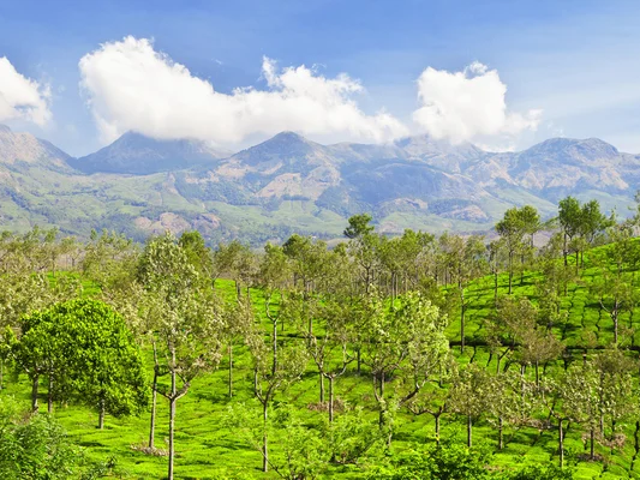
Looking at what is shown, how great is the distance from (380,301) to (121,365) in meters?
38.4

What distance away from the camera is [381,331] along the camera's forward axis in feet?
190

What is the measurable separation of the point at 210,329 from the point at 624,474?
6835cm

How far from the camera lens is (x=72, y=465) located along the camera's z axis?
29.2 metres

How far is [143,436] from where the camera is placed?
246 feet

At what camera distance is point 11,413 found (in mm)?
39561

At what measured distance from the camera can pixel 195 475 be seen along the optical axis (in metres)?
54.8

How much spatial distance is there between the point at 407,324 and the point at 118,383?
4137cm

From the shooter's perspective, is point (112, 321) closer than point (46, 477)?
No

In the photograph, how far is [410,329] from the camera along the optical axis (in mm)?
59134

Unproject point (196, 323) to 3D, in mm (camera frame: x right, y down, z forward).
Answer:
(-13225, 8968, 50578)

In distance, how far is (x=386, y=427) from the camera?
52.0 meters

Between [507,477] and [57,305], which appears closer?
[507,477]

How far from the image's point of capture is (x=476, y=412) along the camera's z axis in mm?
77190

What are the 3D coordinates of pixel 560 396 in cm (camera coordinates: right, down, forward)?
(4013, 2623, 7870)

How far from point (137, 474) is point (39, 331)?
1086 inches

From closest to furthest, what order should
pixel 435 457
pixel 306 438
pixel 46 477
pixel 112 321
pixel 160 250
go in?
pixel 46 477 < pixel 435 457 < pixel 306 438 < pixel 160 250 < pixel 112 321

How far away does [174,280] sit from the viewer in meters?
57.0

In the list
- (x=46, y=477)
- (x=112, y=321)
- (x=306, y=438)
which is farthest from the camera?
(x=112, y=321)

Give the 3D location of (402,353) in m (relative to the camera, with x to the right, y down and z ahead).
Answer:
(10.59, 14.54, 60.26)

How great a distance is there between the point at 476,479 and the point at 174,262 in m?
40.4

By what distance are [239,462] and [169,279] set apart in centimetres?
2736

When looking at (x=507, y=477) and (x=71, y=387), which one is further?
(x=71, y=387)
